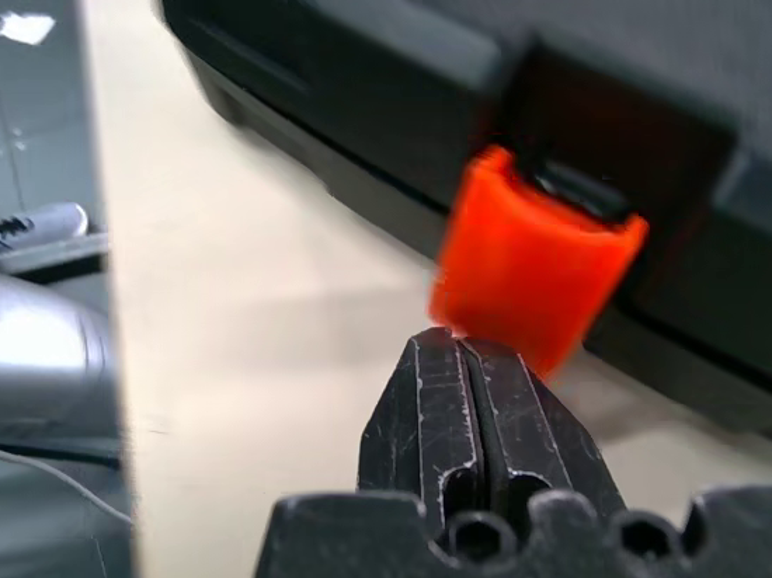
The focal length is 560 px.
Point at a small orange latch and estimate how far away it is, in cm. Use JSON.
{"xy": [532, 265], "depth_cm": 8.8}
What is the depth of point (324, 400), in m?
0.128
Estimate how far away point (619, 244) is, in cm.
8.6
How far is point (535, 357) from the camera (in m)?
0.099
